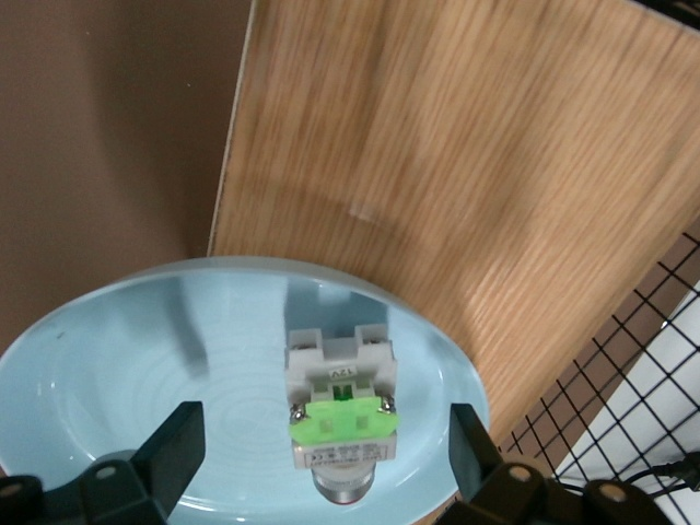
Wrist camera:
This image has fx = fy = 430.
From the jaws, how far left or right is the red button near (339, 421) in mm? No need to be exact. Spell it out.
six millimetres right
